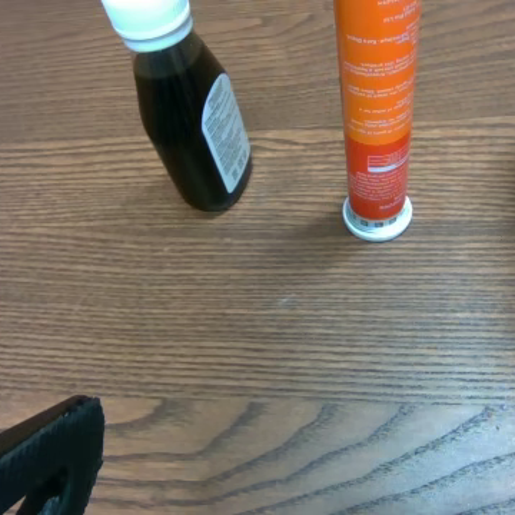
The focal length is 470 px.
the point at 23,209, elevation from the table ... 0.000 m
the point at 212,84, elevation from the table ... 0.068 m
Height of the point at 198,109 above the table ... 0.064 m
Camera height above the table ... 0.191 m
